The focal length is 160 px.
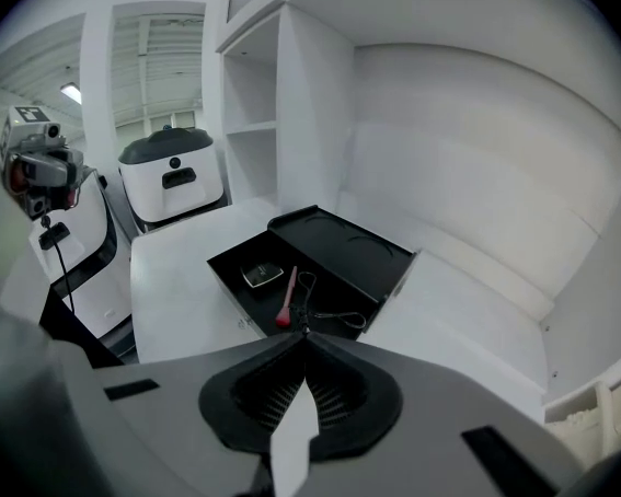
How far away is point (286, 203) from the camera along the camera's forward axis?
36.8 centimetres

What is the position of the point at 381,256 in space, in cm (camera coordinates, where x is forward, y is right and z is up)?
(26.1, 11.8, -1.3)

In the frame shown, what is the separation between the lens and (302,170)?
1.168 feet

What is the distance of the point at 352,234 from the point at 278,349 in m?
0.26

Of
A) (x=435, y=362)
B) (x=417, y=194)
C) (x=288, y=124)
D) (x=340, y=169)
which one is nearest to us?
(x=435, y=362)

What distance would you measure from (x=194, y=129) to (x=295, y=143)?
0.75m

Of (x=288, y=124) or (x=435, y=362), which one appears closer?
(x=435, y=362)

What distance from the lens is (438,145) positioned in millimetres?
277

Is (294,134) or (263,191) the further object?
(263,191)

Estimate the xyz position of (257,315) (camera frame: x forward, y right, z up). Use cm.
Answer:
(23.1, -7.9, -10.1)

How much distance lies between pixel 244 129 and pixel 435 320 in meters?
0.57

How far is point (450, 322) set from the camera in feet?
0.74

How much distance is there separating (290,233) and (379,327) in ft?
0.71

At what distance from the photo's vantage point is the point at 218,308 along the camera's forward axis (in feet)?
0.78

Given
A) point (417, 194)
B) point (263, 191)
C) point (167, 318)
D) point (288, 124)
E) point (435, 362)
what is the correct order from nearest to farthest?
point (435, 362) → point (167, 318) → point (288, 124) → point (417, 194) → point (263, 191)

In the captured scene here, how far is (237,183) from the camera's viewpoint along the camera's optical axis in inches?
20.46

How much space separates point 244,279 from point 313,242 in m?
0.13

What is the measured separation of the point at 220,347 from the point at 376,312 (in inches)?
8.27

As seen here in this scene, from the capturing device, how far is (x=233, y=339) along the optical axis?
0.20 meters

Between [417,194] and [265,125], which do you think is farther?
[417,194]

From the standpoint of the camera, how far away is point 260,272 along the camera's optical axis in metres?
0.28

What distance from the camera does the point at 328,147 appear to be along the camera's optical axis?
0.38 metres

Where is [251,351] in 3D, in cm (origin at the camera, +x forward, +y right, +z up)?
(7.7, -3.2, -5.6)
